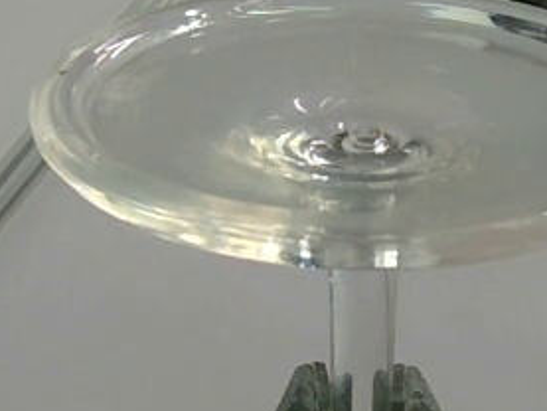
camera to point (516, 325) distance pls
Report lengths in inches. 27.5 in or so.
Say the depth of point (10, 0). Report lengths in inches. 31.2 in, roughly.
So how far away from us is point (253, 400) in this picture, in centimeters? Looks like 74.3 cm.
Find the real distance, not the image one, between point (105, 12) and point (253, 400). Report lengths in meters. Best guess: 0.410 m.
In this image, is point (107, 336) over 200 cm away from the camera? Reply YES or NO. NO
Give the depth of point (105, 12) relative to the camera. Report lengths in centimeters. It's 88.4 cm away.
